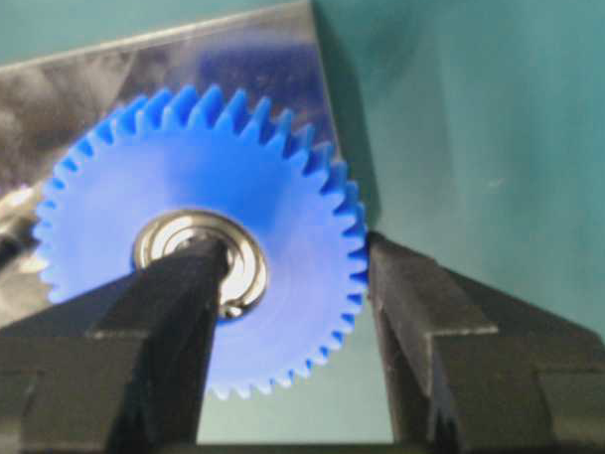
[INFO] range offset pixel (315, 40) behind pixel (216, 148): 62 mm.
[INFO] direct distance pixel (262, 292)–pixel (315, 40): 90 mm.
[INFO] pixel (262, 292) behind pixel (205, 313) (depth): 34 mm.
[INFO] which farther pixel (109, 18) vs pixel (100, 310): Pixel (109, 18).
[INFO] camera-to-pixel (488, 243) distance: 251 mm.
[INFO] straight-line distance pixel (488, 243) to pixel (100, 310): 184 mm.
